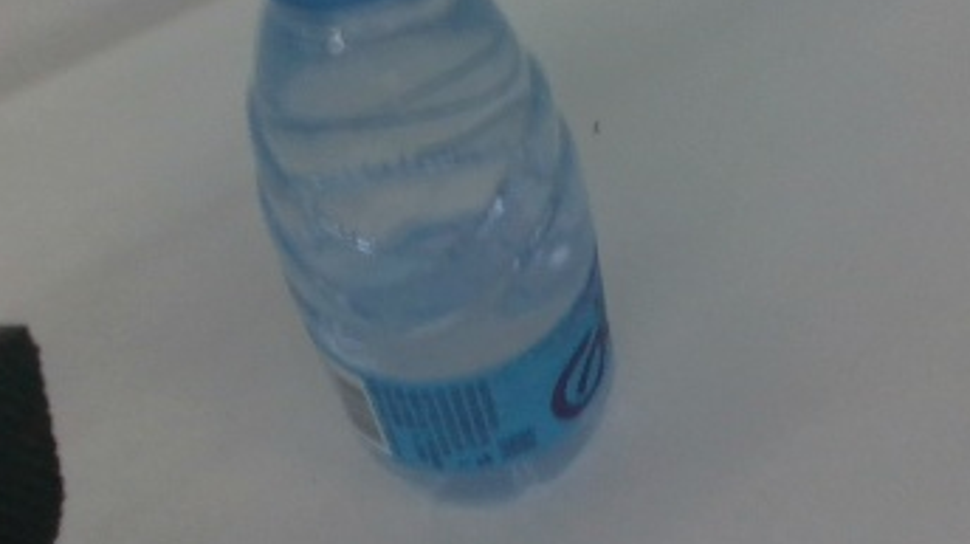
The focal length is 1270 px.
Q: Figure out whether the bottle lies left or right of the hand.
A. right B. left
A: B
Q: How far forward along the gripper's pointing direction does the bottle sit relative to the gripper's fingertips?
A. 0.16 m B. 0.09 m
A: B
